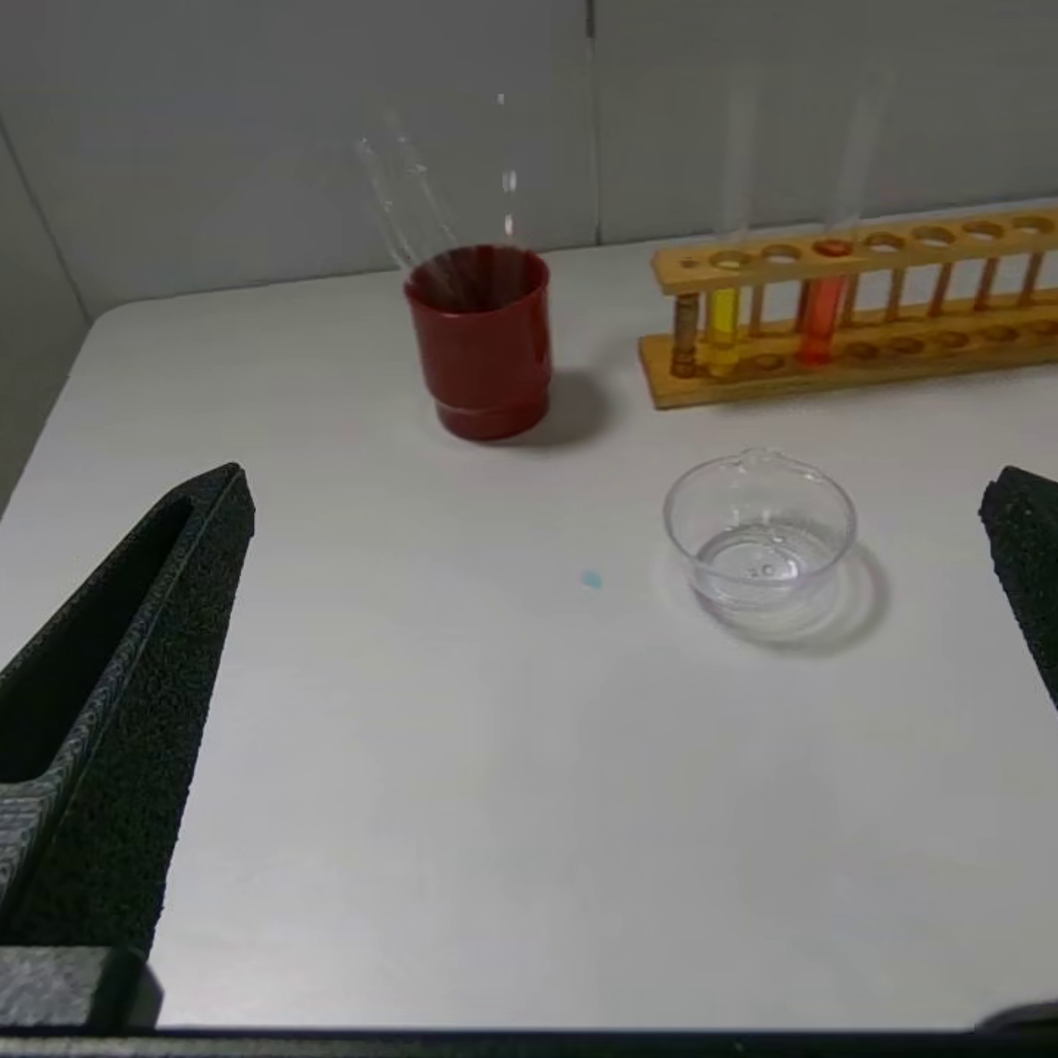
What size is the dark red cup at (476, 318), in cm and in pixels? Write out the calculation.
Real size ~ 11.4 cm
Edge pixels: (474, 247), (482, 440)
Size in the image = sqrt((482 - 474)**2 + (440 - 247)**2) = 193 px
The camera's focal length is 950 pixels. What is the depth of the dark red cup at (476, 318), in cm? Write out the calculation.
Depth = focal length * real size / size in the image = 950 * 11.4 / 193 = 56.1 cm
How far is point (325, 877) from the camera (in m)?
0.37
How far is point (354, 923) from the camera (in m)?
0.36
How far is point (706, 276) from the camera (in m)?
0.52
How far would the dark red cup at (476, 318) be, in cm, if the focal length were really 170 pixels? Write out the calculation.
Depth = focal length * real size / size in the image = 170 * 11.4 / 193 = 10.0 cm
